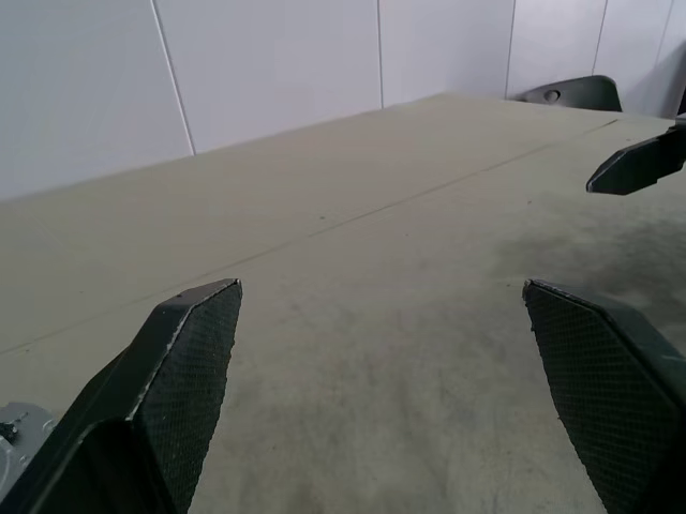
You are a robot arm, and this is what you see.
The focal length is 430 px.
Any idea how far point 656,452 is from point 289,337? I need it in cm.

about 22.5 centimetres

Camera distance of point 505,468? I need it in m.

about 0.187 metres

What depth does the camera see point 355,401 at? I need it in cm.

about 22.5 centimetres

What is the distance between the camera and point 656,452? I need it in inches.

about 2.4 inches

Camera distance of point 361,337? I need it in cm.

about 26.5 centimetres

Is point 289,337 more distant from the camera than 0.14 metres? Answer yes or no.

yes

